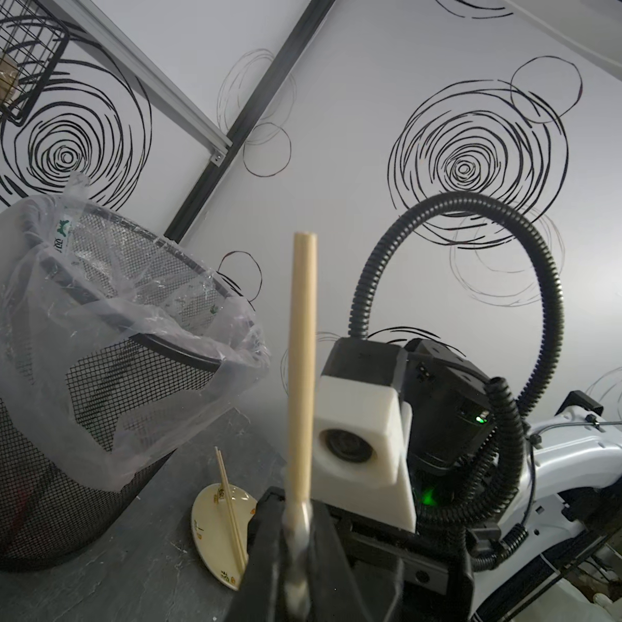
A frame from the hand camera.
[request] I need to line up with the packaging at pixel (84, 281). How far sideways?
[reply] Left 135 millimeters
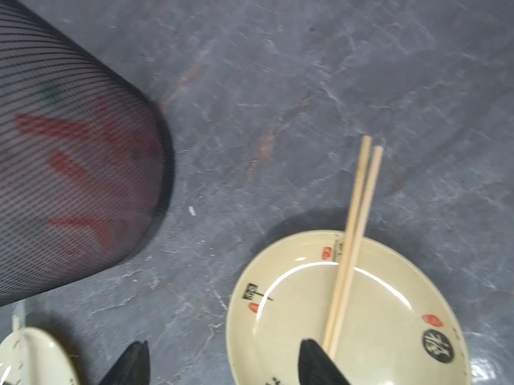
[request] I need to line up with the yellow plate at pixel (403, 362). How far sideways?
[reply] Right 117 millimeters
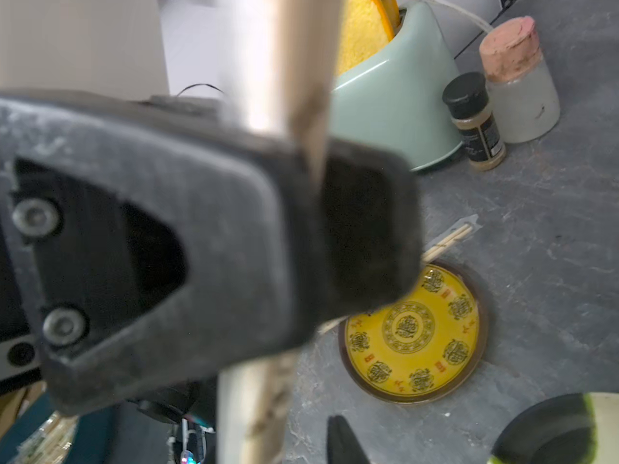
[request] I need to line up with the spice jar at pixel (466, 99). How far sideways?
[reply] Right 184 millimeters
